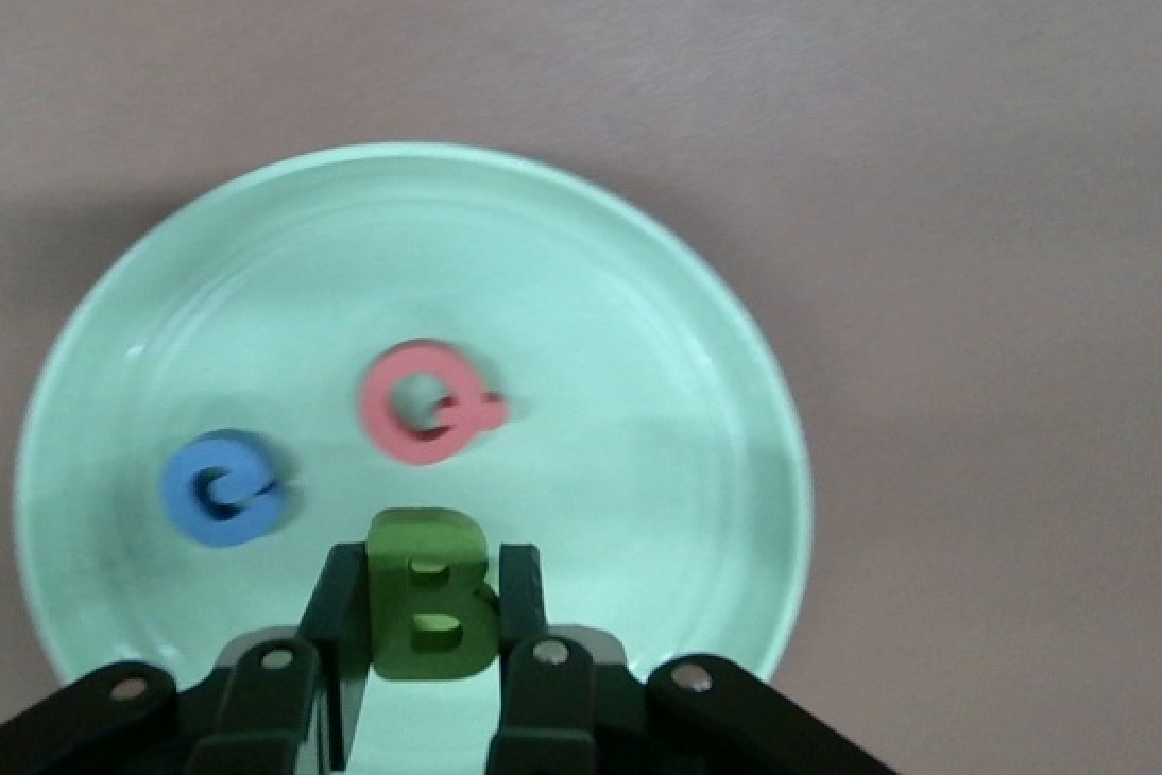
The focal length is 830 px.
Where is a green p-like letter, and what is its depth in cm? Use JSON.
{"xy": [432, 604], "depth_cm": 14.9}
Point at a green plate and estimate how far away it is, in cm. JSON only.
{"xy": [648, 461], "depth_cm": 22.2}
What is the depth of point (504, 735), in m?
0.093
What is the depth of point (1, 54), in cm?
20.7
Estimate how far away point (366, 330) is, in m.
0.217
